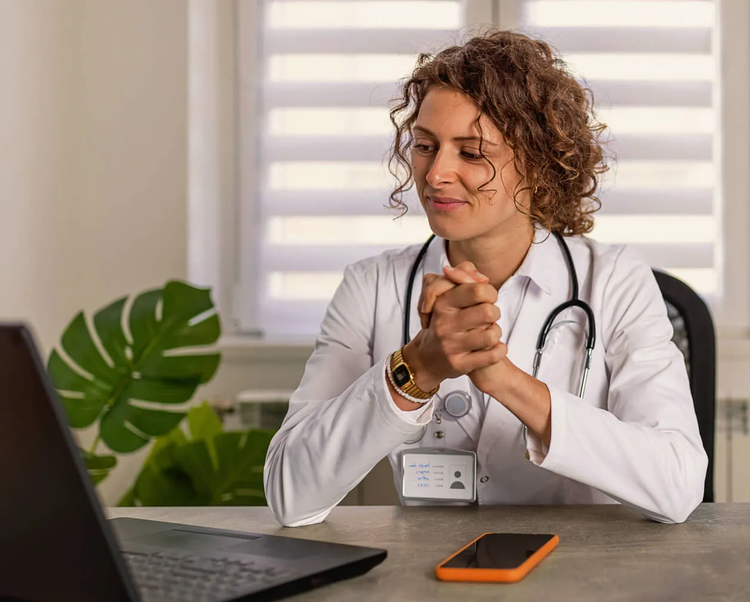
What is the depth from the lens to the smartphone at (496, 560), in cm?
80.3
